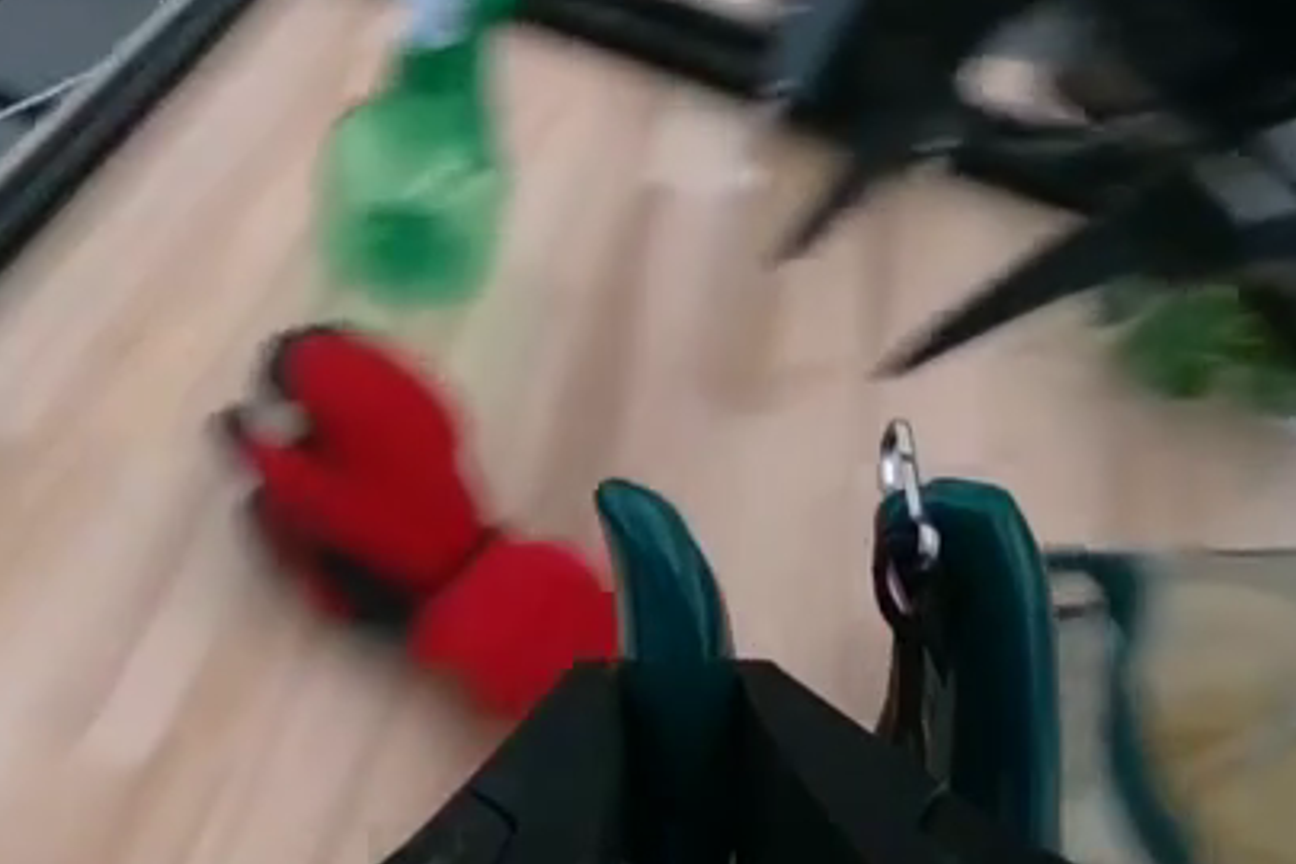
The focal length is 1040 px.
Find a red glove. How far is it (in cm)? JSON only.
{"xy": [497, 606], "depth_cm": 35.8}
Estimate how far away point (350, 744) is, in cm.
36.4
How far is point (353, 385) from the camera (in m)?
0.380
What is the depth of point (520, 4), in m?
0.682
